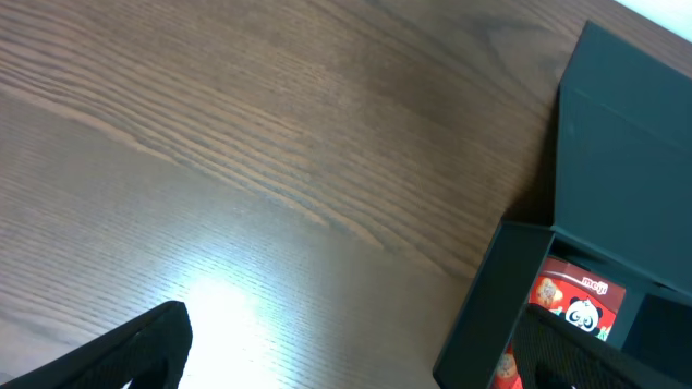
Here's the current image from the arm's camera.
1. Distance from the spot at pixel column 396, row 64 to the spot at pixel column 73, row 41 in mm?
307
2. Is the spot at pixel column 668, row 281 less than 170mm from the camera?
no
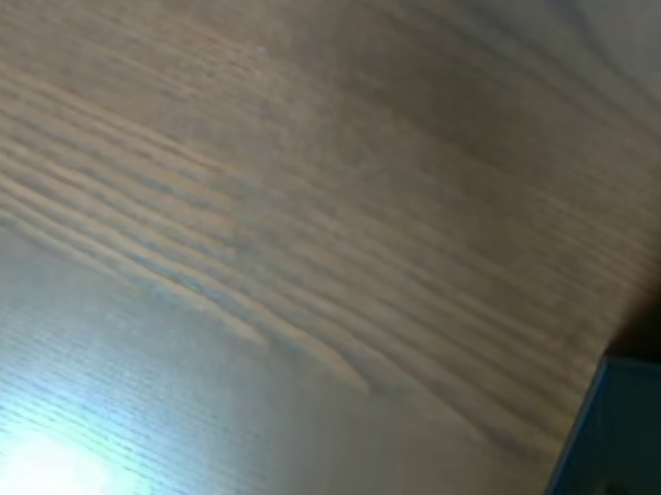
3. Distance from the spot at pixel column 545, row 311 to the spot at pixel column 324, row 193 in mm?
141
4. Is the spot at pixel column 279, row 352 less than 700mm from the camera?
yes
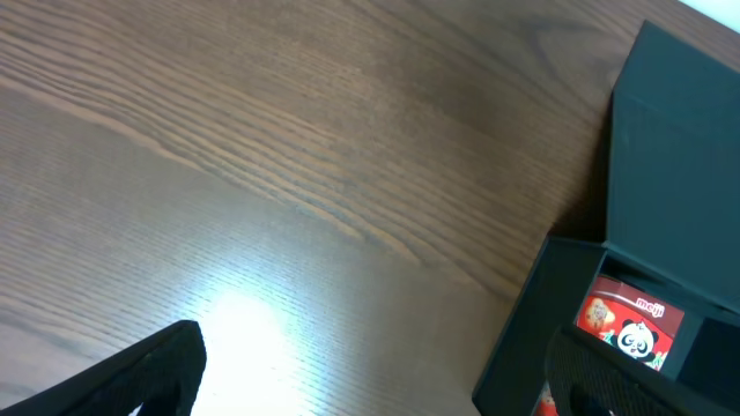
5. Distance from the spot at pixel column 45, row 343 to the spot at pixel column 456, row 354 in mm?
380
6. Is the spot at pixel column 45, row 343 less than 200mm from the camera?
no
